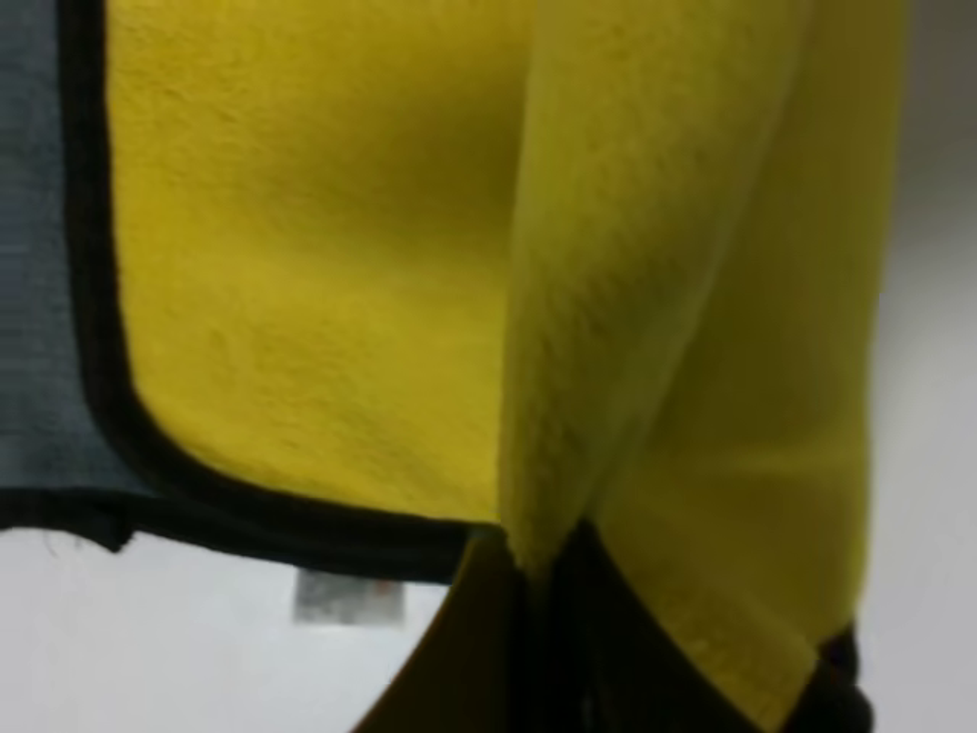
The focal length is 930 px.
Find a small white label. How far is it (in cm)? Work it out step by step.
Position in the image: (350, 596)
Opposite edges: (294, 595), (403, 609)
Size in pixels = √((403 - 294)² + (609 - 595)²) = 110 px
Actual size ≈ 2.5 cm
Depth = focal length × actual size / size in pixels = 930 × 2.5 / 110 = 21.1 cm
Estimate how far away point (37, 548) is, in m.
0.21
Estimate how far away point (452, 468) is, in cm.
19.1
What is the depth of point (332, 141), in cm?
18.1
